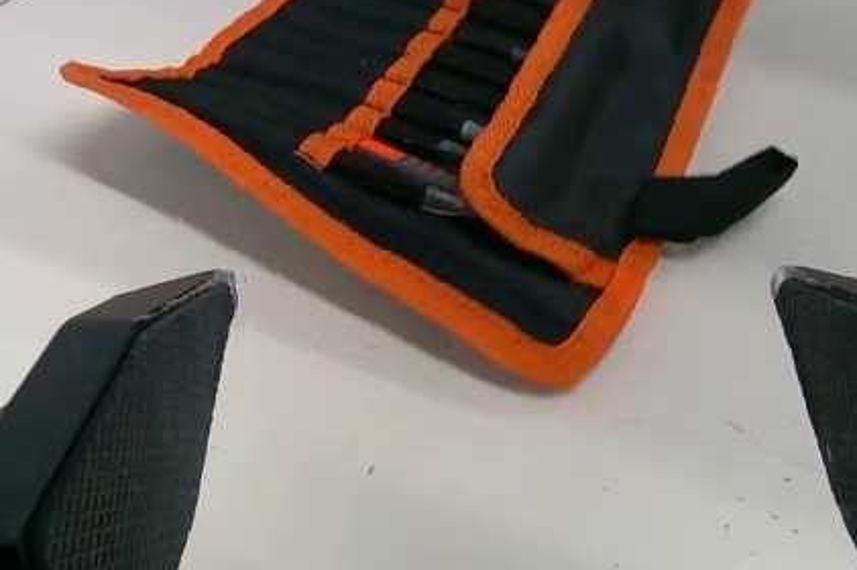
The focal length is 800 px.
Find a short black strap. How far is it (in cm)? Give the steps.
Location: (715, 190)
Opposite edges: (707, 175), (722, 232)
Apparent size = sqrt((722 - 707)**2 + (232 - 175)**2) = 59 px
True size ~ 1.7 cm
Distance = focal length * true size / apparent size = 800 * 1.7 / 59 = 23.1 cm
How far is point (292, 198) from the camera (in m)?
0.212
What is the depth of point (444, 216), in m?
0.218
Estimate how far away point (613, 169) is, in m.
0.234
